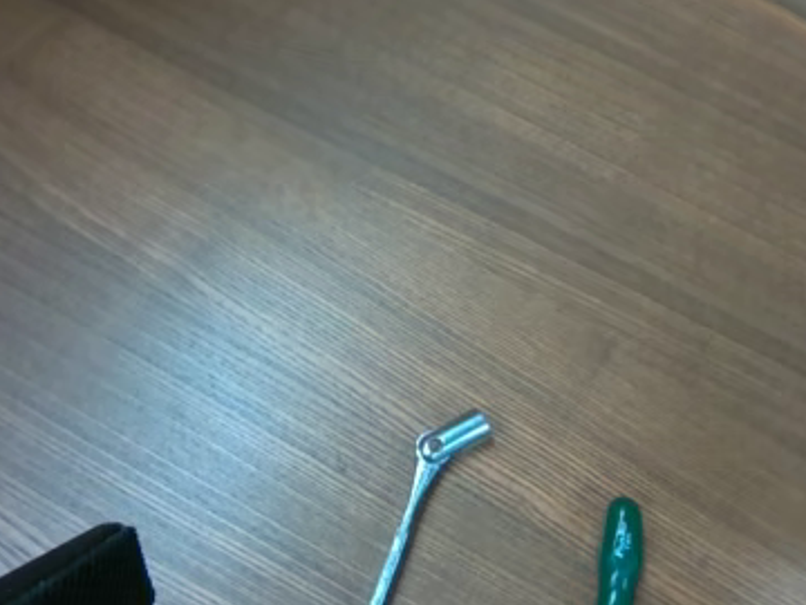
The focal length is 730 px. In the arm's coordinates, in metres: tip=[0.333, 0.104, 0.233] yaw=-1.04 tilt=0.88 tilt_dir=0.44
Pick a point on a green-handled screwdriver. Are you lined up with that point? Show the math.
Green-handled screwdriver: pixel (621, 547)
Going straight down, the gripper lands at: (429, 603)
Offset right in the picture: about 0.086 m
Offset up in the picture: about 0.024 m
Picture right, in the arm's axes = (cos(yaw), sin(yaw)) = (cos(-1.04), sin(-1.04)) = (0.506, -0.862)
Picture up, in the arm's axes = (-sin(yaw), cos(yaw)) = (0.862, 0.506)
Move = offset right * picture right + offset up * picture up = 0.086 * (0.506, -0.862) + 0.024 * (0.862, 0.506) = (0.064, -0.062) m
Goal = tip + move = (0.333, 0.104) + (0.064, -0.062) = (0.397, 0.042) m
Distance to move = sqrt(0.064^2 + (-0.062)^2) = 0.089 m
Lined up (within 0.02 m)? 0.089 >= 0.02, so no
